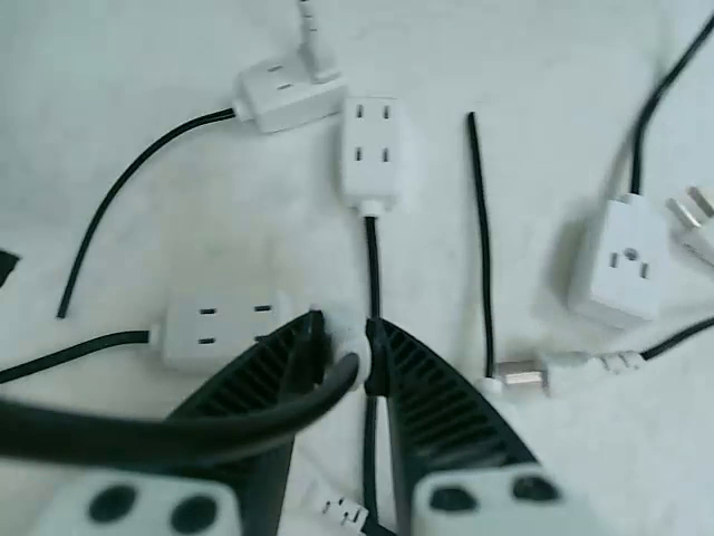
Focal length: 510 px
Q1. Checking: how far is the small white plug seen at (x=347, y=340) from the loose plug seen at (x=524, y=373) in centimeters? No need to be exact.
A1. 11

Q2. Checking: how far is the white three-hole adapter seen at (x=625, y=261) from point (x=569, y=275) in centimeters? No need to be exact.
A2. 2

Q3. Checking: how far is point (x=443, y=151) from the white socket seen at (x=218, y=323) in centimeters? No need to be exact.
A3. 13

Q4. Checking: how far is point (x=547, y=113) from point (x=462, y=240) in centimeters? No need to be exact.
A4. 8

Q5. Checking: how far is point (x=562, y=220) from point (x=34, y=495) in centimeters? No need to be exact.
A5. 24

